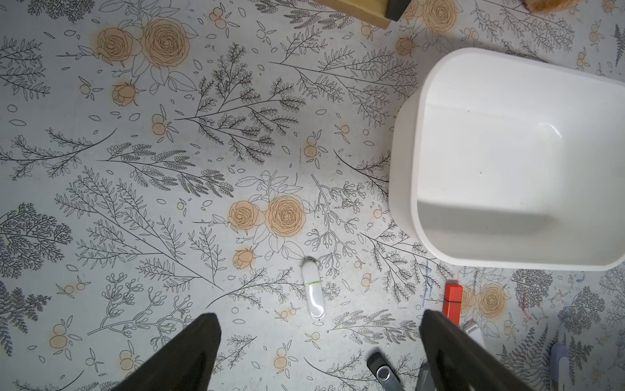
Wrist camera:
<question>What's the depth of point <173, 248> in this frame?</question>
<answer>about 203 mm</answer>
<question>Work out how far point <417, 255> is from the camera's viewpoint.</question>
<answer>about 244 mm</answer>
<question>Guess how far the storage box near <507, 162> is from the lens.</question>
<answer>about 252 mm</answer>
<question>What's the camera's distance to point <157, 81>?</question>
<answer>about 195 mm</answer>
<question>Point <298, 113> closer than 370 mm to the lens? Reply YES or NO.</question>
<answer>YES</answer>
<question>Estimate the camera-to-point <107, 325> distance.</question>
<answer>about 196 mm</answer>
